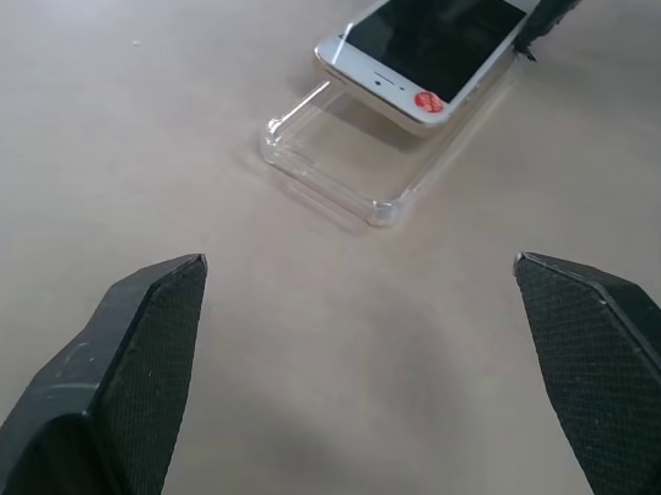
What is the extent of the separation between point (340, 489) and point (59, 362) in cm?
7.4

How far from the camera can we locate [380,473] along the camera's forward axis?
0.114 meters

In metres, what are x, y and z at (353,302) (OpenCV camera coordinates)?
(0.007, 0.016, 0.143)

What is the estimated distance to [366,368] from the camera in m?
0.129

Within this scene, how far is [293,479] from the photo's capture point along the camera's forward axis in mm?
109

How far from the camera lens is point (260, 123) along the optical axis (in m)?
0.175

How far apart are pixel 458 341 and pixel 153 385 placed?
91 mm

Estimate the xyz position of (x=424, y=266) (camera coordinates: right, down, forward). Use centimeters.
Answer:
(3.0, 0.6, 15.4)

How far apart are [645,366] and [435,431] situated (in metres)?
0.066

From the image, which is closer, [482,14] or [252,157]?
[252,157]

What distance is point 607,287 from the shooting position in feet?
0.243

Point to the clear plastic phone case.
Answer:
(350, 159)

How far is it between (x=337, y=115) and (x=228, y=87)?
43 millimetres

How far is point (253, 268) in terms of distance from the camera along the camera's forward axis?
0.143 m

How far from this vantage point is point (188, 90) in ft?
0.589

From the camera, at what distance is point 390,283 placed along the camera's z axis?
0.149 meters

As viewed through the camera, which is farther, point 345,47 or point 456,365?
point 345,47
